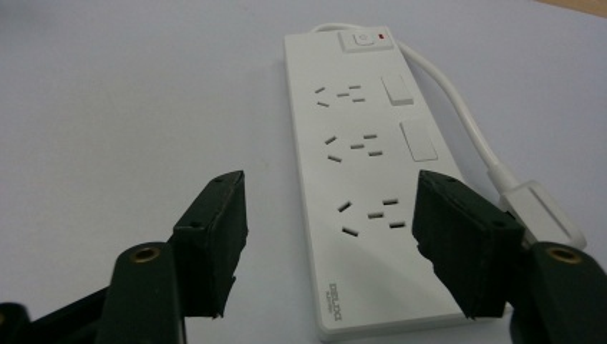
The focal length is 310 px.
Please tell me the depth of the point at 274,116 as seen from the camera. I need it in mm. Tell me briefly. It's about 230 mm away.
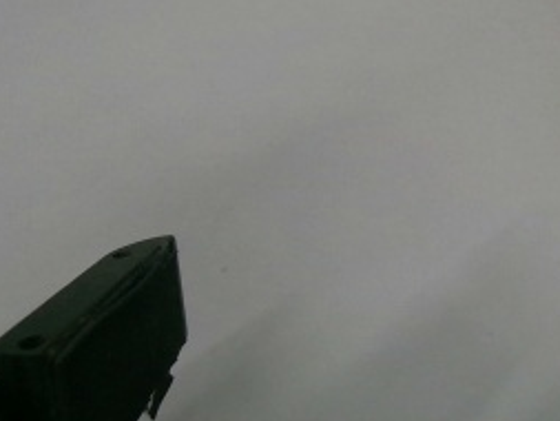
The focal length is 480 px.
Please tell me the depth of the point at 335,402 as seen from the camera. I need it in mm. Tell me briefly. It's about 118 mm away.
